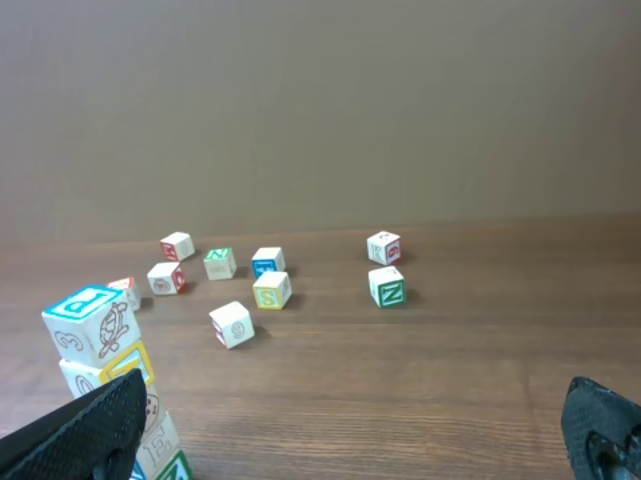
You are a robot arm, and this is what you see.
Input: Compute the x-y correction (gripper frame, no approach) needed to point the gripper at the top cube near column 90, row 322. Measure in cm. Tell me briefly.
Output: Move 13 cm to the left and 5 cm down.
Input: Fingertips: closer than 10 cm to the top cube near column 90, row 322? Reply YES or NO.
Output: NO
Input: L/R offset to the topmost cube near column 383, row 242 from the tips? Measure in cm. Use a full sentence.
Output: The left/right displacement of the topmost cube near column 383, row 242 relative to the tool tip is 3 cm to the right.
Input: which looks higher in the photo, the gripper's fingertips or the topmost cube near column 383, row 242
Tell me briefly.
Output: The topmost cube near column 383, row 242 is higher in the photo.
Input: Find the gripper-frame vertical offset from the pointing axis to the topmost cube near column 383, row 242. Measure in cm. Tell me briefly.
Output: Shift 15 cm down.
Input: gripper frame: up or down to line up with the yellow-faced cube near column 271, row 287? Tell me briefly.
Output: Go down.
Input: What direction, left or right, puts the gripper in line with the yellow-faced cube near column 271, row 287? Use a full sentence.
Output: Measured against the claw, the yellow-faced cube near column 271, row 287 lies left.
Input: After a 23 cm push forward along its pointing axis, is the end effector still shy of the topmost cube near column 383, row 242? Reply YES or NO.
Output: YES
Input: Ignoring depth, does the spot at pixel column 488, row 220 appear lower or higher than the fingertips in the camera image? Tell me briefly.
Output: In the camera image, the spot at pixel column 488, row 220 appears higher than the fingertips.
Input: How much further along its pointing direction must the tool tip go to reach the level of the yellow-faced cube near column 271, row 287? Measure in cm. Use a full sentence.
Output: The yellow-faced cube near column 271, row 287 lies ahead of the gripper tips, along the gripper axis, by 33 cm.
